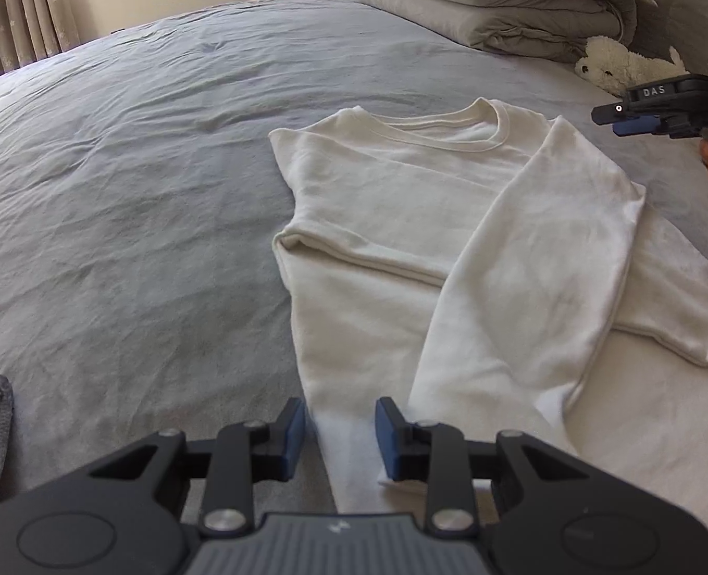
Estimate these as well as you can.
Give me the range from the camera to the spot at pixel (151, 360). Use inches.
7.0
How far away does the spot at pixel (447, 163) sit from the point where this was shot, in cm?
29.9
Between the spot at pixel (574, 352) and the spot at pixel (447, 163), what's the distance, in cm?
18.3
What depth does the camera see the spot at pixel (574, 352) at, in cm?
18.1
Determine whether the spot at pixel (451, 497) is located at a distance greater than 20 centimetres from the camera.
no
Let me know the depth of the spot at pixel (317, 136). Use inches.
11.6
